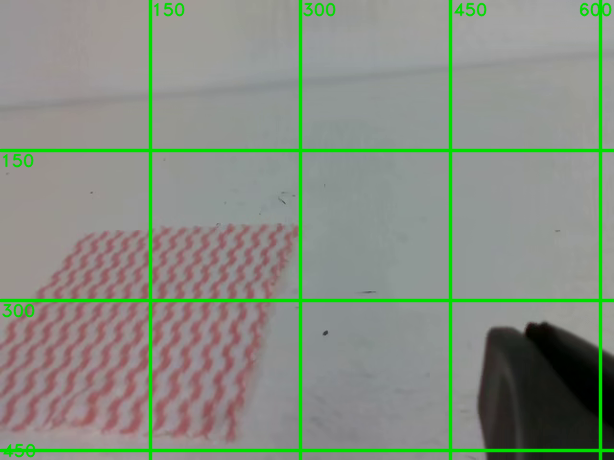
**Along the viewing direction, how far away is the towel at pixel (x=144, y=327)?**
39.0 cm.

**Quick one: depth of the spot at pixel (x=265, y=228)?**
47.0 cm.

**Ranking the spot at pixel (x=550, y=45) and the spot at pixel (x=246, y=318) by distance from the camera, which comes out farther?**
The spot at pixel (x=550, y=45).

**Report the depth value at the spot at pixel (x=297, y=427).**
30.4 cm.

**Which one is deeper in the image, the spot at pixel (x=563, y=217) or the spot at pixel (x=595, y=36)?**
The spot at pixel (x=595, y=36).

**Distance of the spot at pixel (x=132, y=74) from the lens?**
78.3 cm.

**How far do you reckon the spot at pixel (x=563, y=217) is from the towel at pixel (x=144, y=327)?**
30.6 cm.

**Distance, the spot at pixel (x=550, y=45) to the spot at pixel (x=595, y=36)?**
4.9 cm.

